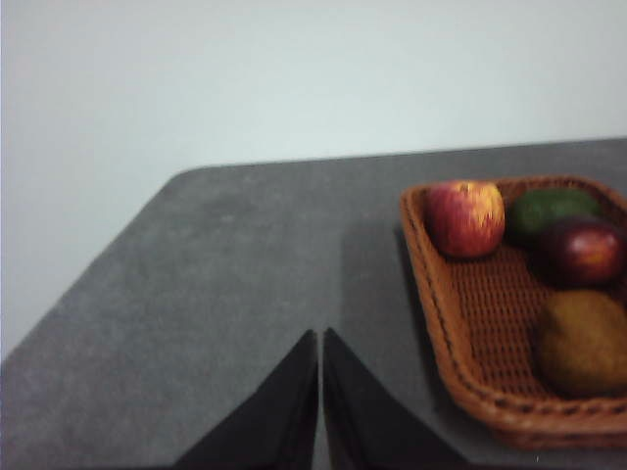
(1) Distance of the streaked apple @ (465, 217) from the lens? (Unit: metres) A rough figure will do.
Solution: 0.39
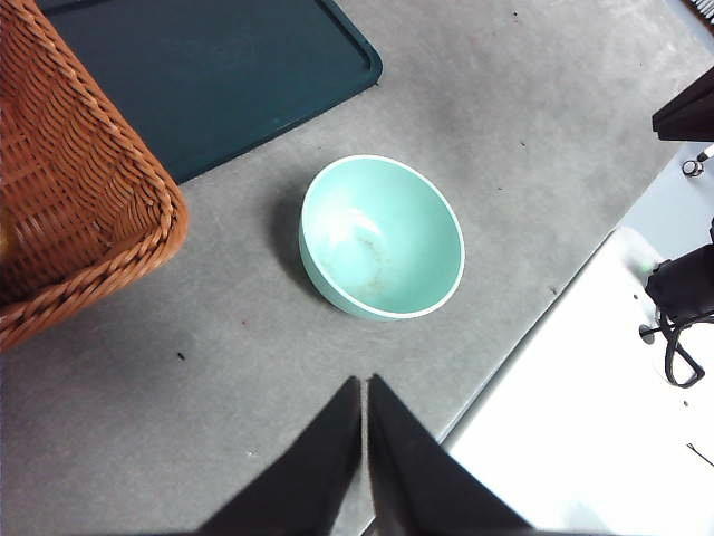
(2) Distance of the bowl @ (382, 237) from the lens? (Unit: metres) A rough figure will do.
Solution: 0.40
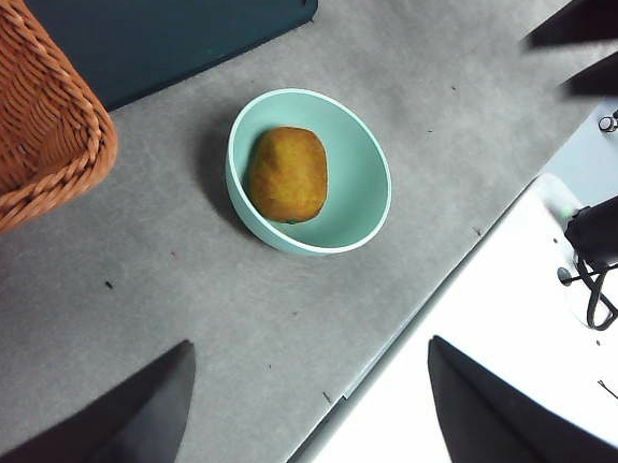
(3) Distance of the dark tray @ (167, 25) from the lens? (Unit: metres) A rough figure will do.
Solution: 0.37
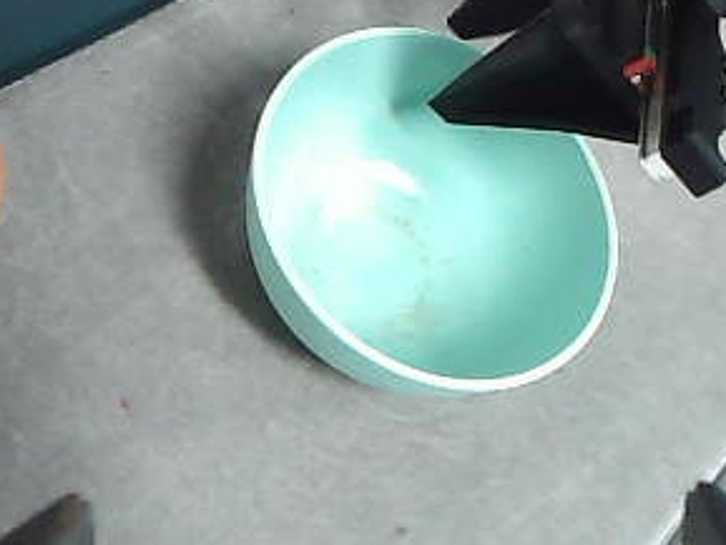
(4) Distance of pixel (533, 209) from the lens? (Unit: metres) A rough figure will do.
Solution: 0.38
